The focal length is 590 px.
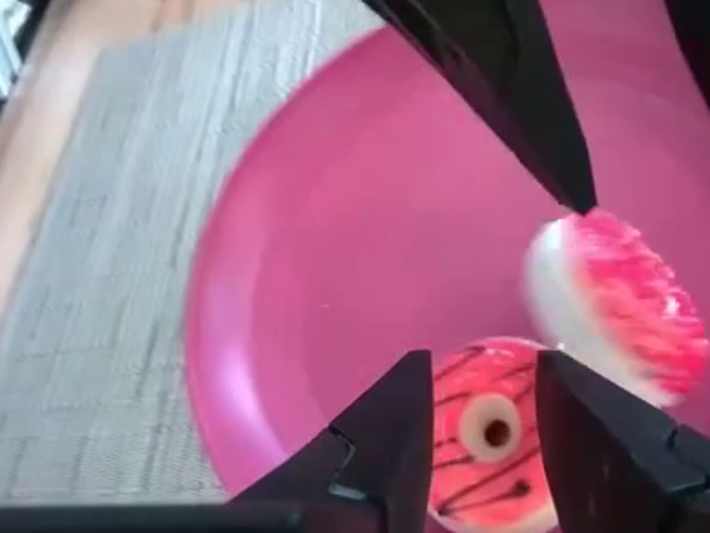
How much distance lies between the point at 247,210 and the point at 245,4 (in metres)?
0.157

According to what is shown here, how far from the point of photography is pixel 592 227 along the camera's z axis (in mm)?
137

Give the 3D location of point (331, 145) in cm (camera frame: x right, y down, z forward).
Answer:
(-0.8, -4.4, 22.3)

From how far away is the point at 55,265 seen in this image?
0.287 m

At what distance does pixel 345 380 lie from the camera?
0.599 ft

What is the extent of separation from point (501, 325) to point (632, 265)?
47mm

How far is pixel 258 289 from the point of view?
0.208 m

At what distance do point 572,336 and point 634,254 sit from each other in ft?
0.081

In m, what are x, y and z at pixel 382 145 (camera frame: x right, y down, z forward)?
(0.011, -0.044, 0.218)

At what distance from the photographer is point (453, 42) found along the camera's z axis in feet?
0.266

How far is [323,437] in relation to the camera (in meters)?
0.073

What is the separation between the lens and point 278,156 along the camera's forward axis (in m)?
0.223

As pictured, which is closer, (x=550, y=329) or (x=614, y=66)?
(x=550, y=329)

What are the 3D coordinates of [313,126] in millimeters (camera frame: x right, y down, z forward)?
(-14, -51, 224)

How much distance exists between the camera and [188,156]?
28.2 cm

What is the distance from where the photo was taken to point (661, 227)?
158 mm

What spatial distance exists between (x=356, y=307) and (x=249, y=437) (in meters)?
0.051

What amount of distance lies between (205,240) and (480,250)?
94 millimetres

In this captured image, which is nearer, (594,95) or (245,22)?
(594,95)

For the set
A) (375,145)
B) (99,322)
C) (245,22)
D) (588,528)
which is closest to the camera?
(588,528)

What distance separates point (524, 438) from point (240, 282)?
11.7 centimetres

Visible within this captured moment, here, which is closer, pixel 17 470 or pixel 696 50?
pixel 696 50

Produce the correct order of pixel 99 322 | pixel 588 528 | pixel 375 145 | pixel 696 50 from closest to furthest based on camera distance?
pixel 588 528 < pixel 696 50 < pixel 375 145 < pixel 99 322
